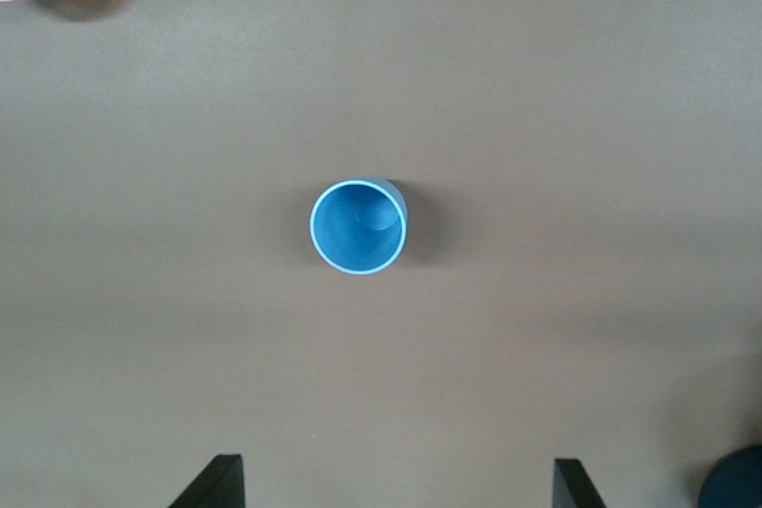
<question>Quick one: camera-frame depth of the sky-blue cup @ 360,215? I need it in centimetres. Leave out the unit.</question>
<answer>52.8</answer>
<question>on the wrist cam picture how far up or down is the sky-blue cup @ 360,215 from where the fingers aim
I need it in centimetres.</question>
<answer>up: 8.1</answer>
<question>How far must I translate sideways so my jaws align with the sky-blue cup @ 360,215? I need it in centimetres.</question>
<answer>left: 6.3</answer>
